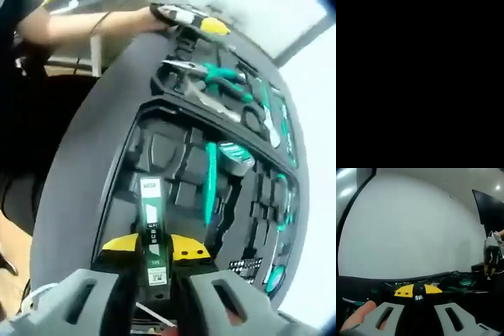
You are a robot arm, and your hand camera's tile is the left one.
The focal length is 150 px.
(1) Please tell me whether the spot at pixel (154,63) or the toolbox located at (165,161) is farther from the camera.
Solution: The spot at pixel (154,63)
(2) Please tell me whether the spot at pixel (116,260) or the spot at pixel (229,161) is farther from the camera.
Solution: The spot at pixel (229,161)
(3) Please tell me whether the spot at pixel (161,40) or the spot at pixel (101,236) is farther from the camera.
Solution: The spot at pixel (161,40)
